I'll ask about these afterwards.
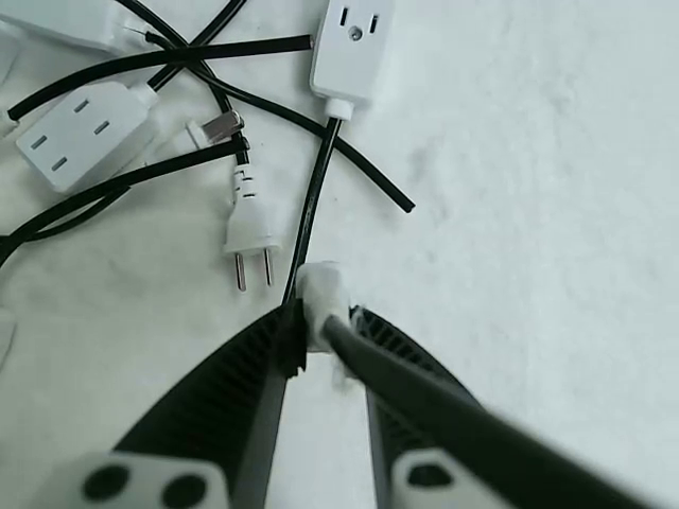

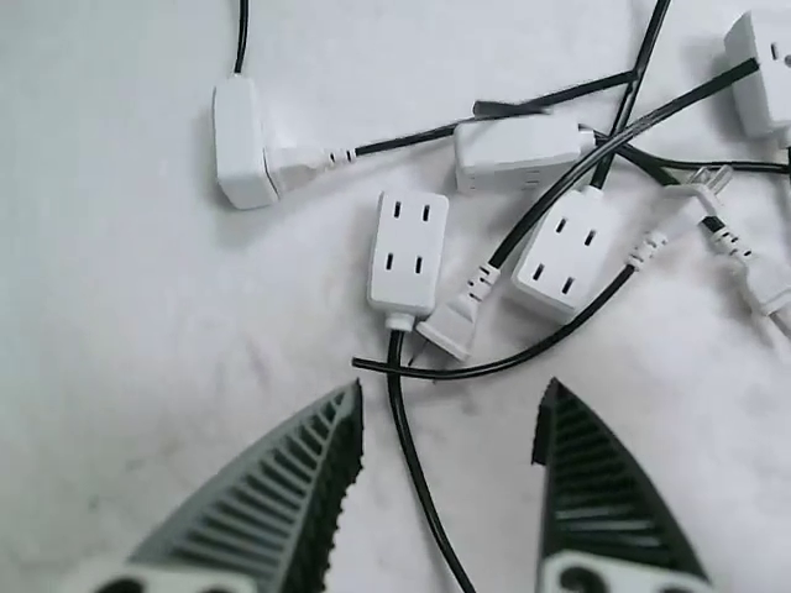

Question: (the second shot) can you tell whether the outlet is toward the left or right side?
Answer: right

